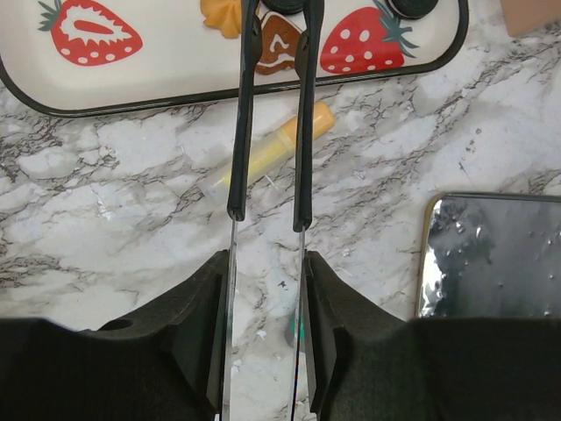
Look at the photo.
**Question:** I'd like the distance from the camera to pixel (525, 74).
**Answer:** Around 313 mm.

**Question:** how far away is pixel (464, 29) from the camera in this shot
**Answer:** Around 278 mm.

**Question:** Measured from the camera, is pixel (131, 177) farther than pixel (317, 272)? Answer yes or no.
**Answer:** Yes.

